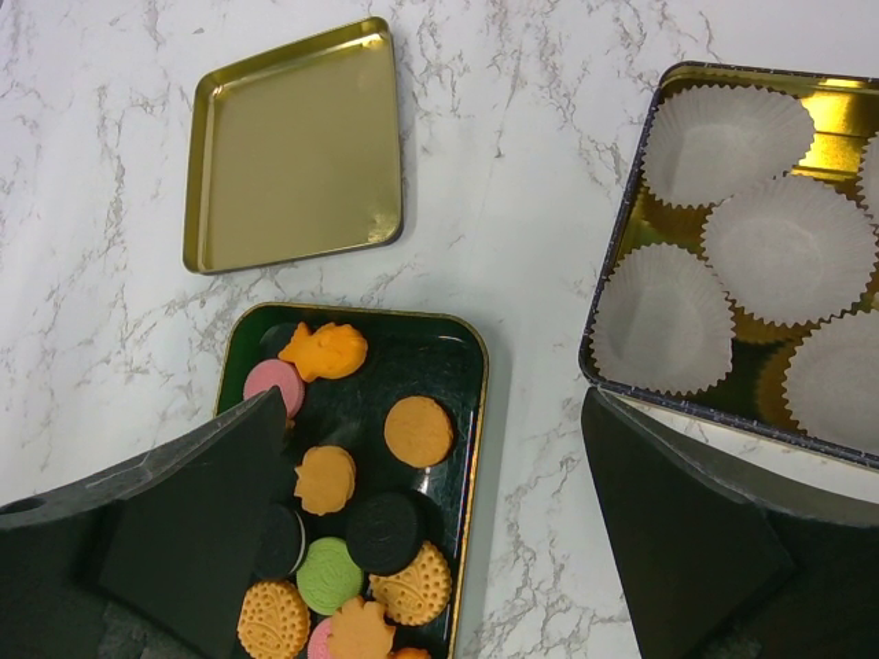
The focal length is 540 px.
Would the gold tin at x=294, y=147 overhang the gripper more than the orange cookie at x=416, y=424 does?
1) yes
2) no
1

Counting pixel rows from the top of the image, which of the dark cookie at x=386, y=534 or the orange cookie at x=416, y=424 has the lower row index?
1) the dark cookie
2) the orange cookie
2

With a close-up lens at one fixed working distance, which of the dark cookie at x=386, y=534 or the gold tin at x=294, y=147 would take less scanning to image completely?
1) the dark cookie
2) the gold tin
1

